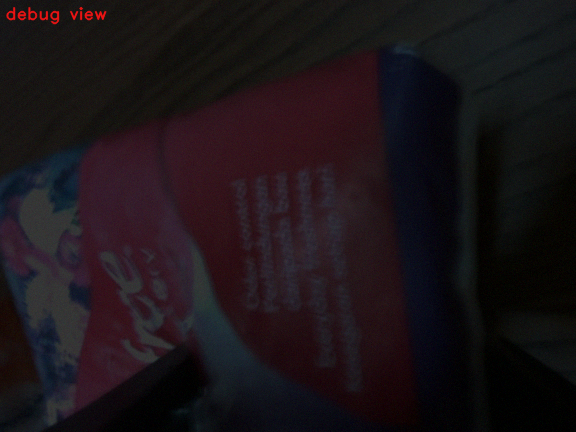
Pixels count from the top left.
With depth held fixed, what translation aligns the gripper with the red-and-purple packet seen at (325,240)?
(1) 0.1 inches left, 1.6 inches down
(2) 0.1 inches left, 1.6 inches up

(2) 0.1 inches left, 1.6 inches up

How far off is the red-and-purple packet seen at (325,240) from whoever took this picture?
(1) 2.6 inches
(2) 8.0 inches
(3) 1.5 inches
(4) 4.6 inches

(1) 2.6 inches

